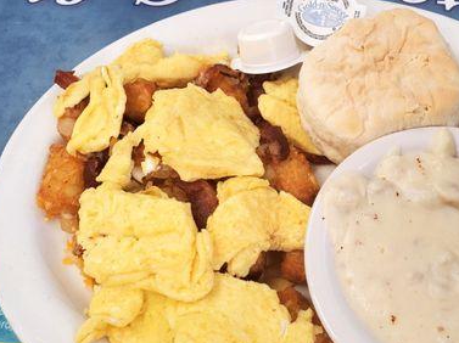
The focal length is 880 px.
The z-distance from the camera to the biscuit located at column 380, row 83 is 43.9 centimetres.
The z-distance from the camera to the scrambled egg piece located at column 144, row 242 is 40.2 centimetres.
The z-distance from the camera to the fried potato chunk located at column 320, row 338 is 40.2 centimetres.
